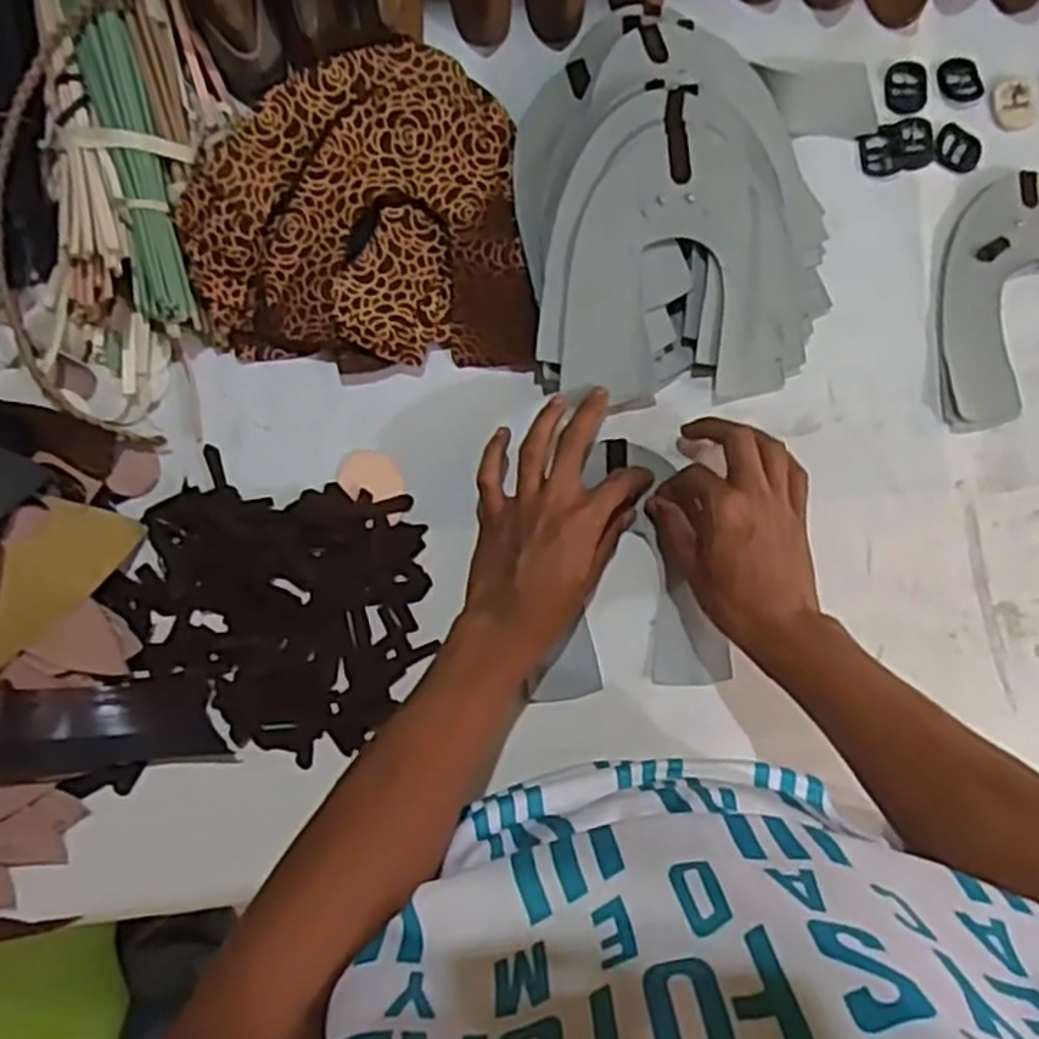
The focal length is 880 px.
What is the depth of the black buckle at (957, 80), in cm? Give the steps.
Edge pixels: (936, 80), (981, 80)
Physical size ≈ 3.2 cm
Apparent size = 981 - 936 = 45 px
Distance from the camera = focal length * physical size / apparent size = 880 * 3.2 / 45 = 62.6 cm
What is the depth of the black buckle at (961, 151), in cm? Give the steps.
Edge pixels: (955, 123), (955, 173)
Physical size ≈ 3.5 cm
Apparent size = 173 - 123 = 50 px
Distance from the camera = focal length * physical size / apparent size = 880 * 3.5 / 50 = 61.6 cm
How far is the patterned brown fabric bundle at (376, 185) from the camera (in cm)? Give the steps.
Edge pixels: (175, 205), (514, 205)
Physical size ≈ 21.6 cm
Apparent size = 514 - 175 = 339 px
Distance from the camera = focal length * physical size / apparent size = 880 * 21.6 / 339 = 56.1 cm
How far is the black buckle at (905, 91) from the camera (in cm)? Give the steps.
Edge pixels: (905, 60), (905, 115)
Physical size ≈ 3.9 cm
Apparent size = 115 - 60 = 55 px
Distance from the camera = focal length * physical size / apparent size = 880 * 3.9 / 55 = 62.4 cm
